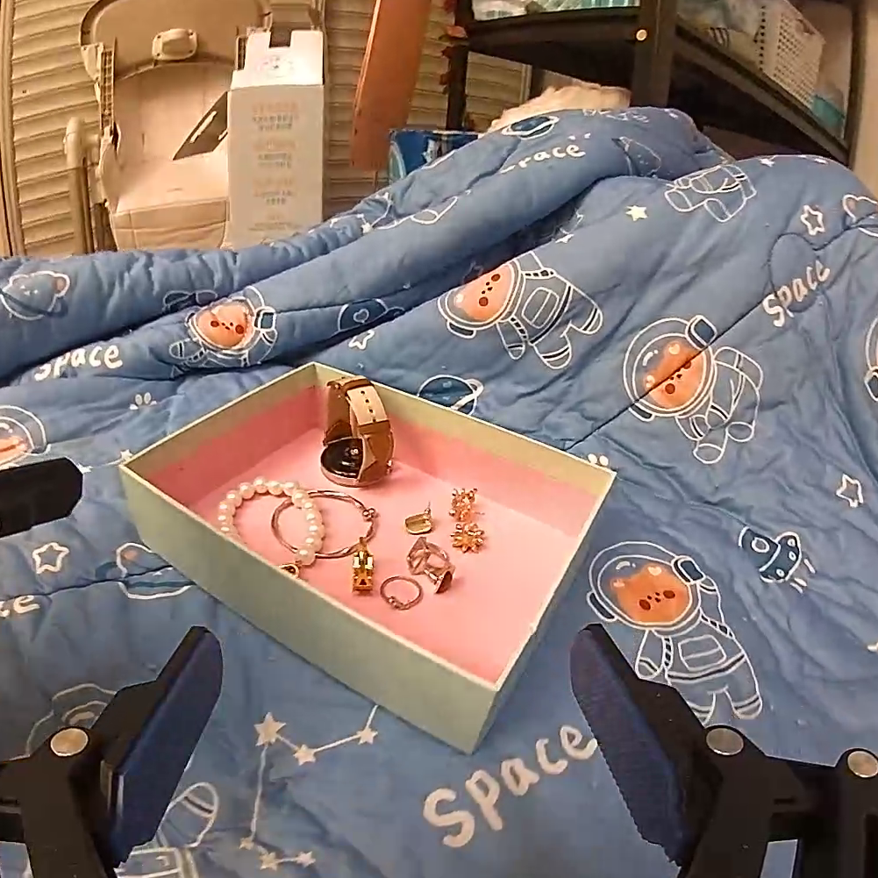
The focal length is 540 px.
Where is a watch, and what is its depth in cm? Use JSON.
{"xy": [362, 416], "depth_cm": 28.4}
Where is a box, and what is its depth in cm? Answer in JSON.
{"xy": [274, 91], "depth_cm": 49.0}
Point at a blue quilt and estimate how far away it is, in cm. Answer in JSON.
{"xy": [845, 534], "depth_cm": 27.1}
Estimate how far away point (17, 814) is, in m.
0.053
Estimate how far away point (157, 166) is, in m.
1.092
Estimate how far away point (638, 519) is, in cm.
30.2
